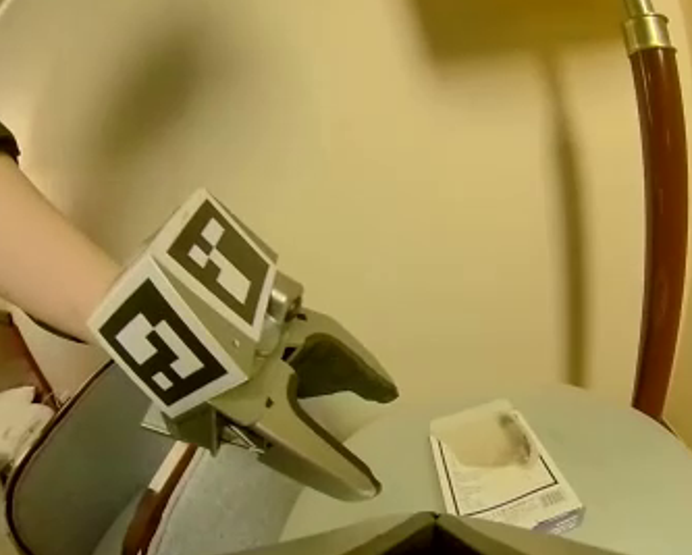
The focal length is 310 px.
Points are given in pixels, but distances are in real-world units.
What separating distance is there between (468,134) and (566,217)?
274 mm

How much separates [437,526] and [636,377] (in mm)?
565

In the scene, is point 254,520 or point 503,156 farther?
point 503,156

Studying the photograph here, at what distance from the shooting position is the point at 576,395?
33.5 centimetres

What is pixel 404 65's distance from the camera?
1.946ft

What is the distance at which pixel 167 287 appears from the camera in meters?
0.126

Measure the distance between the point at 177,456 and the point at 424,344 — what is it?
0.572 meters

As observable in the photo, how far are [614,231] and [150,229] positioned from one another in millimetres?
1141

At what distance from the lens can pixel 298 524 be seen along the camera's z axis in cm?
30.4

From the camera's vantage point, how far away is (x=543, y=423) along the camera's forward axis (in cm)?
31.6

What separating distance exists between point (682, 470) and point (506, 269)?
1.737 ft

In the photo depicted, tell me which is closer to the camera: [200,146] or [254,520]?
[254,520]

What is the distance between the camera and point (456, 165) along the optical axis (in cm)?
61.8

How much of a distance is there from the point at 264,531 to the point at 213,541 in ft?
0.331

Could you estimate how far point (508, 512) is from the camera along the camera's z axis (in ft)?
0.650

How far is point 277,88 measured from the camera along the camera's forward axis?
666 mm

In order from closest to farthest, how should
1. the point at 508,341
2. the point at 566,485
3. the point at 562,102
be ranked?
the point at 566,485 → the point at 562,102 → the point at 508,341

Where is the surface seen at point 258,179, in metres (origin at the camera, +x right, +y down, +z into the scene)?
(-0.197, -0.219, 0.730)

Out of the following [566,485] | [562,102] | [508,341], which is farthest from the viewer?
[508,341]

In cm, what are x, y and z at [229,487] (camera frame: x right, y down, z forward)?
(-17.2, 26.7, 36.5)

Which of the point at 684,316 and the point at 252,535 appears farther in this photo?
the point at 684,316

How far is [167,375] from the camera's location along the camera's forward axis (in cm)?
14.2

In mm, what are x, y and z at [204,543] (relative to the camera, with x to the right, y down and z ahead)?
(-192, 297, 292)
